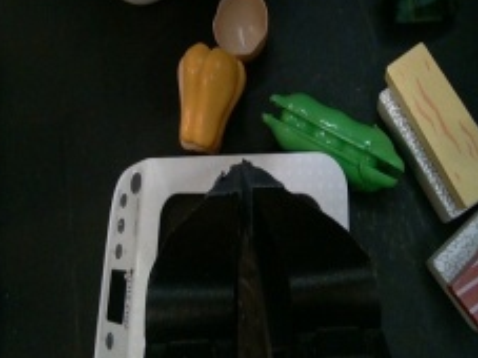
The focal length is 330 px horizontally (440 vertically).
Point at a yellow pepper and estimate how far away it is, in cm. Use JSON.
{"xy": [211, 83], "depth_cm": 23.1}
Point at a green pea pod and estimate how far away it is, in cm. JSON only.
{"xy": [369, 158], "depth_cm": 20.4}
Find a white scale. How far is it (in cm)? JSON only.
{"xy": [140, 196], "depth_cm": 24.8}
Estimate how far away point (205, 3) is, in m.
0.295
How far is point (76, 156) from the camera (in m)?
0.301
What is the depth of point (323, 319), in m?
0.071
